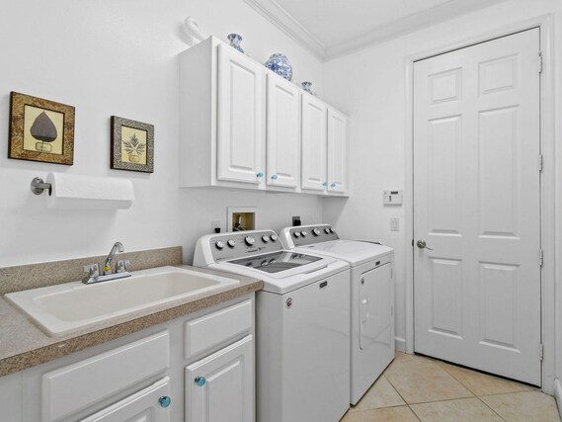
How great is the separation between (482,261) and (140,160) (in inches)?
94.0

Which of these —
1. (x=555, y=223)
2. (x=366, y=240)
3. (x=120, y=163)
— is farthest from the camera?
(x=366, y=240)

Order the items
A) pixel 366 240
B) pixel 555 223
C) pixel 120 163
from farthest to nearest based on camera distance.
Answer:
pixel 366 240
pixel 555 223
pixel 120 163

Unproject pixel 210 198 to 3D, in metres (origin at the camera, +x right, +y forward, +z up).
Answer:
(-0.45, 2.07, 0.08)

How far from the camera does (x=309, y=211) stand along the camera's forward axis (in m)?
3.04

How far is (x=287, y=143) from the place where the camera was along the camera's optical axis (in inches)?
88.0

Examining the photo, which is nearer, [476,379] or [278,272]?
[278,272]

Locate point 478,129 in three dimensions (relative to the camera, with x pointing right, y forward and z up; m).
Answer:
(1.47, 2.31, 0.60)

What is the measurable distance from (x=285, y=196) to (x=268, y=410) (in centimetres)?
163

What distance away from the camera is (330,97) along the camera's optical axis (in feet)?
10.4

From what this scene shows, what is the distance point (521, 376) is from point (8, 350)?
2.80m

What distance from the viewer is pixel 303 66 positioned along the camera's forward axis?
115 inches

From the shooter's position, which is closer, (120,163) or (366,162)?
(120,163)

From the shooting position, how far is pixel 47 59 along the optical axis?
1399 mm

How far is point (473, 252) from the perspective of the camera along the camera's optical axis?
2.33 m

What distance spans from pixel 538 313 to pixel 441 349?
28.6 inches

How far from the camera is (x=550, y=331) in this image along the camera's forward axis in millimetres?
2037

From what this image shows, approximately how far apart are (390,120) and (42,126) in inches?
95.3

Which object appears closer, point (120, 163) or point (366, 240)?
point (120, 163)

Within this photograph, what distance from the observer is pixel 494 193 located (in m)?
2.25

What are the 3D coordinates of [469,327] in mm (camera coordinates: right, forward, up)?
(1419, 2340, -875)

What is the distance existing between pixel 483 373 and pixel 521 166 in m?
1.52

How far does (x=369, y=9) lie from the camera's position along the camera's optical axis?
248cm
